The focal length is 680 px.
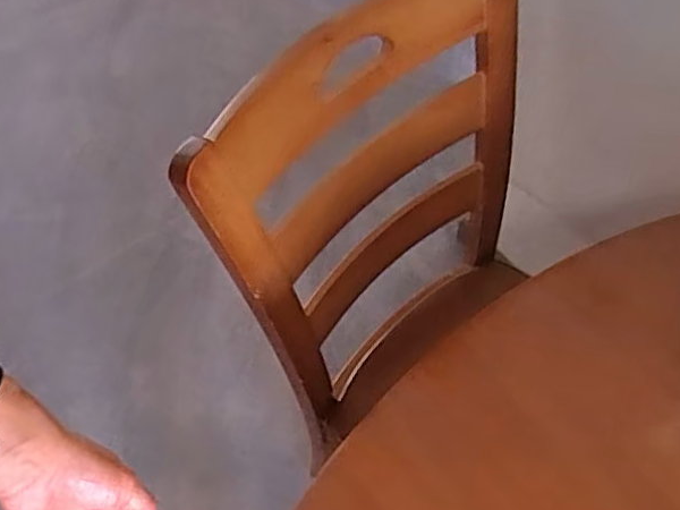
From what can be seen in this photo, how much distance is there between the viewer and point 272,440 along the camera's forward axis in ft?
4.055

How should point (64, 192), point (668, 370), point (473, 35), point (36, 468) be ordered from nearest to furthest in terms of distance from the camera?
point (36, 468) → point (668, 370) → point (473, 35) → point (64, 192)

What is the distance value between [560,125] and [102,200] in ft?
3.337

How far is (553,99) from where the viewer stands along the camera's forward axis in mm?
1072

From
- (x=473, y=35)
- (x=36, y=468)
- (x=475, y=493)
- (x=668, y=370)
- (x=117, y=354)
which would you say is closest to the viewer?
(x=36, y=468)

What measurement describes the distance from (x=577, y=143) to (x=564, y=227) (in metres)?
0.153

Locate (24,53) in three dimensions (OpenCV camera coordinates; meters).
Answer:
(-0.864, -0.554, 1.856)

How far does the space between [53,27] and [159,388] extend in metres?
1.133

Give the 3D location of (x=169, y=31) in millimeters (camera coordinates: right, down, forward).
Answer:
(-477, -630, 1883)

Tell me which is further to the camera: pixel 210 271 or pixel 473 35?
pixel 210 271

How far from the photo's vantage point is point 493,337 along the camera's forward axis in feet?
1.858

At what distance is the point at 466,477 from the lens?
51.5 centimetres

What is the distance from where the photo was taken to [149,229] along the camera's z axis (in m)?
1.469

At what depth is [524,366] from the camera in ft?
1.816

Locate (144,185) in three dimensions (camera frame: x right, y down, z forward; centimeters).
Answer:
(-43.4, -15.8, 151.5)

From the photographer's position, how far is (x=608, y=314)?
0.586 meters

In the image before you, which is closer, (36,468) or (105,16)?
(36,468)

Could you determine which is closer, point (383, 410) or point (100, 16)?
point (383, 410)

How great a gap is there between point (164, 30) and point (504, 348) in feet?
5.371

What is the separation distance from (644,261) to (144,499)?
0.465 m

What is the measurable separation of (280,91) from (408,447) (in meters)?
0.313

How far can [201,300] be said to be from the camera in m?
1.358

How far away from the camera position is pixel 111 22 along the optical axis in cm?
196.3
